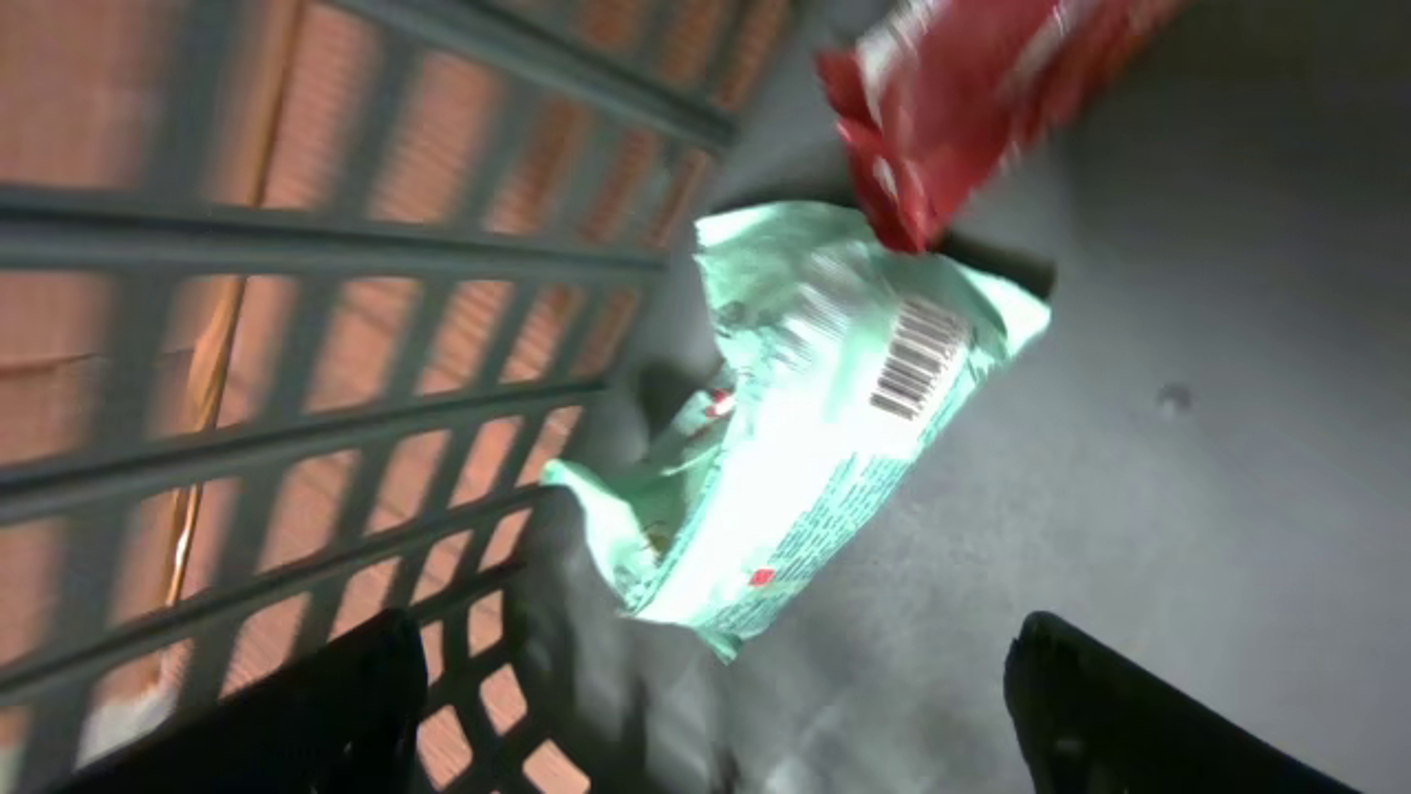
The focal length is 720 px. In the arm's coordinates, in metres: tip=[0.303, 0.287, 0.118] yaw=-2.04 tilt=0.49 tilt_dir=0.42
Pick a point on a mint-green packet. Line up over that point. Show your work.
Mint-green packet: pixel (827, 431)
Where the gripper would land: (817, 519)
Error right in the image ≈ 0.002 m
Error up in the image ≈ 0.019 m
Image right, in the arm's axes = (cos(yaw), sin(yaw)) = (cos(-2.04), sin(-2.04)) = (-0.452, -0.892)
Image up, in the arm's axes = (-sin(yaw), cos(yaw)) = (0.892, -0.452)
Move = error right × image right + error up × image up = 0.002 × (-0.452, -0.892) + 0.019 × (0.892, -0.452) = (0.016, -0.010) m
Target = tip + move = (0.303, 0.287) + (0.016, -0.010) = (0.319, 0.277) m
Length of the move = √(0.016² + (-0.010)²) = 0.019 m
Lined up before moving (within 0.02 m)? 0.019 < 0.02, so yes
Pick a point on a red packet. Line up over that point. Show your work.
Red packet: pixel (968, 89)
Where the gripper would land: (817, 519)
Error right in the image ≈ 0.024 m
Error up in the image ≈ 0.087 m
Image right, in the arm's axes = (cos(yaw), sin(yaw)) = (cos(-2.04), sin(-2.04)) = (-0.452, -0.892)
Image up, in the arm's axes = (-sin(yaw), cos(yaw)) = (0.892, -0.452)
Move = error right × image right + error up × image up = 0.024 × (-0.452, -0.892) + 0.087 × (0.892, -0.452) = (0.067, -0.061) m
Target = tip + move = (0.303, 0.287) + (0.067, -0.061) = (0.370, 0.226) m
Length of the move = √(0.067² + (-0.061)²) = 0.091 m
Lined up before moving (within 0.02 m)? 0.091 ≥ 0.02, so no
